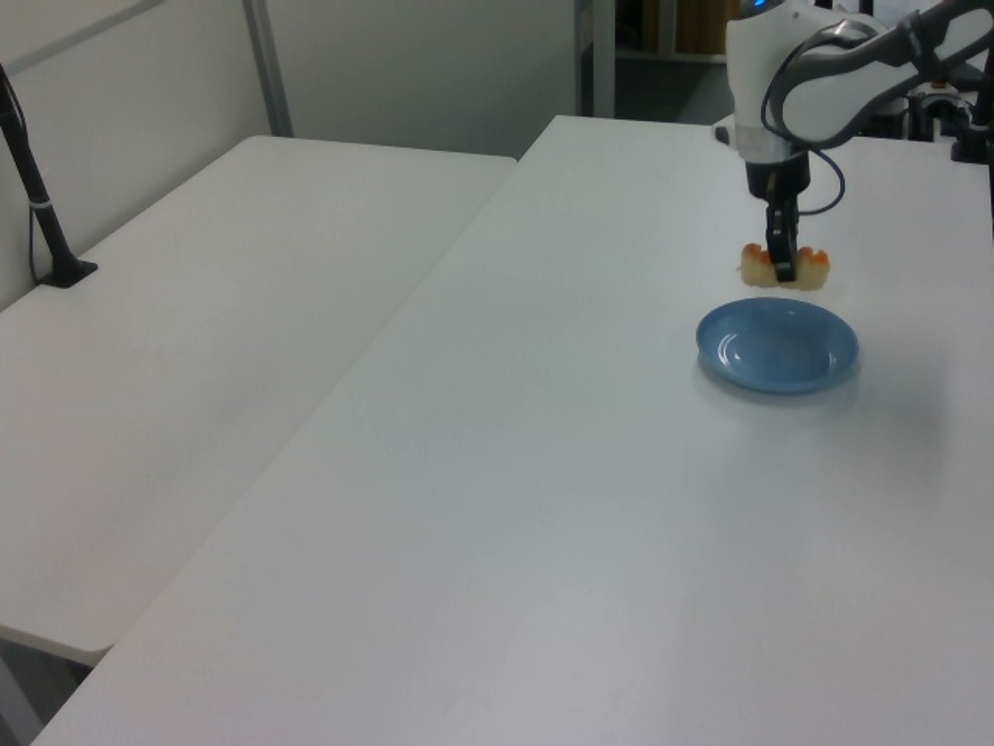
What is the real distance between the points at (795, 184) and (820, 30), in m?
0.186
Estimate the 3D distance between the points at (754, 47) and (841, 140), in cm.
15.1
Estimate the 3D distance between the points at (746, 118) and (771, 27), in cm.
11.0
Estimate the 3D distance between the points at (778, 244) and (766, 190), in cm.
6.8
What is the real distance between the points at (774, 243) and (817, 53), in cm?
25.4
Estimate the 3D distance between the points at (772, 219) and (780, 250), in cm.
3.9
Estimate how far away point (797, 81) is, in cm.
96.2
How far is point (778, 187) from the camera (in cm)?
114.2
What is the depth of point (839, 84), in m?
0.941
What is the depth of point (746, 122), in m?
1.103
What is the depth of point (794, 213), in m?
1.178
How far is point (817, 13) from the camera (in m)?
1.022
